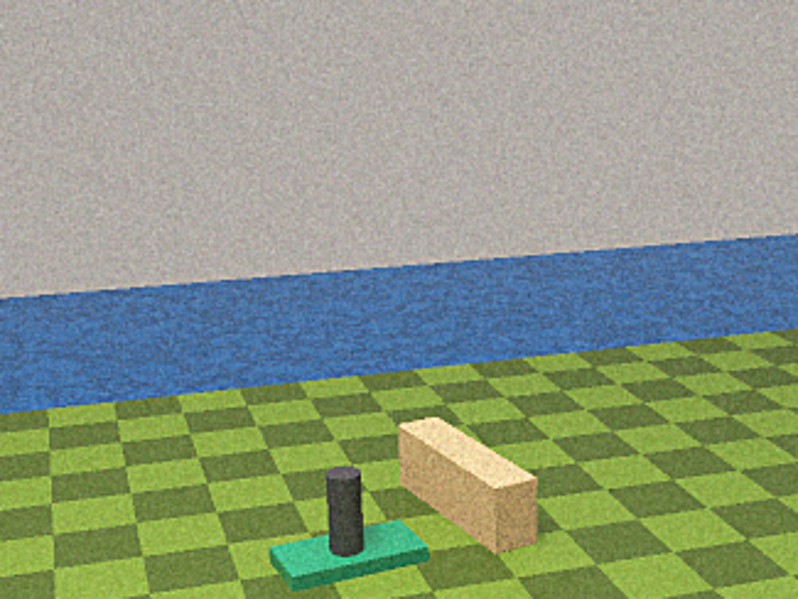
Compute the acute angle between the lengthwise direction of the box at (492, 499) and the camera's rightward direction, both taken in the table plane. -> 63°
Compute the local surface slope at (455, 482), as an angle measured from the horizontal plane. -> 90°
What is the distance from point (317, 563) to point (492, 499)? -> 10 centimeters
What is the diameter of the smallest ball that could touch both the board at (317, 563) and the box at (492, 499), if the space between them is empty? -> 3 centimeters
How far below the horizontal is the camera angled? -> 15°
